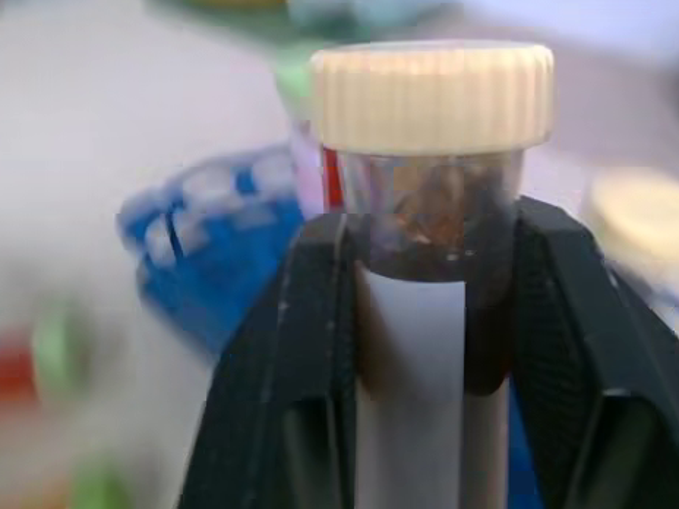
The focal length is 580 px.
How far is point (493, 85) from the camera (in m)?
0.068
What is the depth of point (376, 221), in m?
0.076
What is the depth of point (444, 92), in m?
0.068
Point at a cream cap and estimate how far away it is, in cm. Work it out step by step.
Location: (414, 98)
Endpoints: (315, 97), (552, 97)
Size in pixels = 552 - 315 = 237 px
Real size ≈ 3.0 cm
Distance = focal length × real size / size in pixels = 580 × 3.0 / 237 = 7.3 cm
